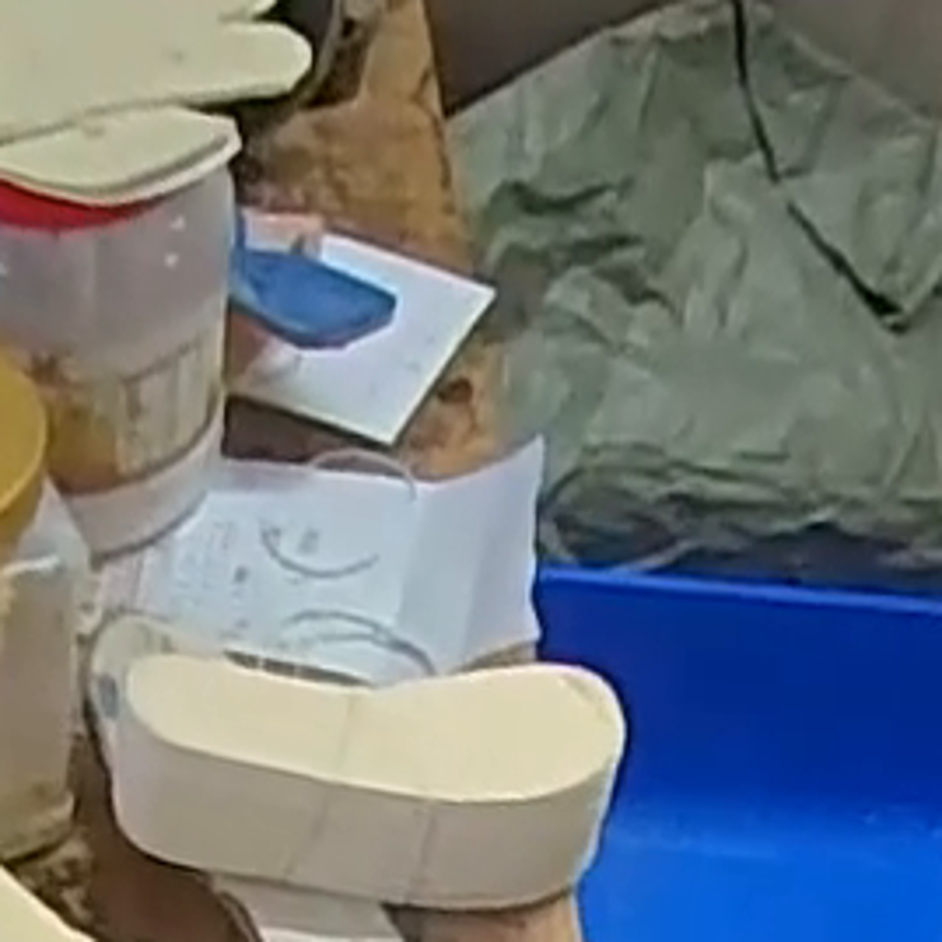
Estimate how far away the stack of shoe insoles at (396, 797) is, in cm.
74.3
